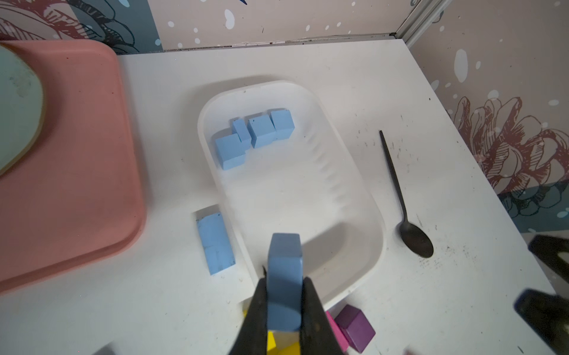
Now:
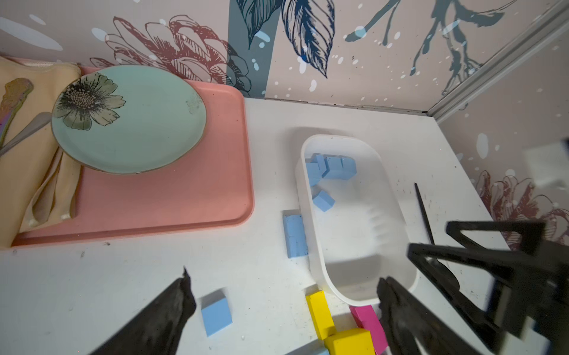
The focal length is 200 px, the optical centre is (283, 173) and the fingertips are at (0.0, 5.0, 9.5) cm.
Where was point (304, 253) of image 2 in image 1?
[230, 262]
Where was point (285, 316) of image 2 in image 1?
[209, 350]
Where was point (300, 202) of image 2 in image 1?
[218, 194]
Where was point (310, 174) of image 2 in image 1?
[226, 152]
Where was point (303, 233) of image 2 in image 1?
[225, 236]
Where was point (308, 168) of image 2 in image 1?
[220, 145]
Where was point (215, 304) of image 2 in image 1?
out of view
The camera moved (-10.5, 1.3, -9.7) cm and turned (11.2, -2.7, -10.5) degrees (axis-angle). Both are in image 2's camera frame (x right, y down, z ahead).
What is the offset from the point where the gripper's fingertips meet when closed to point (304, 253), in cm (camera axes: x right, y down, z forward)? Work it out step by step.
In image 1: (230, 262)
Lens distortion: small
With the camera's turn undone = (230, 262) rotated by (-11.2, 2.7, 10.5) degrees = (214, 300)
Shift in x = 214 - 304 = -90 px
Pixels from centre = 214 - 283 = -69 px
Depth = (focal length * move right - pixels from centre * move ahead) / shift = (200 * (-10.5) - (-69) * (-9.7)) / (-90) = (-2100 - 669.3) / (-90) = -2769.3 / (-90) = 30.8 cm
Right of the camera ~ 3.3 cm
Down from the camera ~ 11.5 cm
From the fingertips = (right, down, depth) - fingertips = (3.3, 11.5, 30.8) - (0.0, 5.0, 9.5) = (3.3, 6.5, 21.3) cm
Is that point where the fingertips would close? no
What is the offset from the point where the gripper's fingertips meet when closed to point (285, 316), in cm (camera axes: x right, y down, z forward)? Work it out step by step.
In image 1: (209, 350)
Lens distortion: small
With the camera's turn undone = (209, 350) rotated by (-11.2, 2.7, 10.5) degrees = (164, 409)
Shift in x = 164 - 285 = -121 px
Pixels from centre = 164 - 283 = -119 px
Depth = (focal length * move right - pixels from centre * move ahead) / shift = (200 * (-10.5) - (-119) * (-9.7)) / (-121) = (-2100 - 1154.3) / (-121) = -3254.3 / (-121) = 26.9 cm
Right of the camera ~ 0.3 cm
Down from the camera ~ 18.1 cm
From the fingertips = (right, down, depth) - fingertips = (0.3, 18.1, 26.9) - (0.0, 5.0, 9.5) = (0.3, 13.1, 17.4) cm
Is that point where the fingertips would close? no
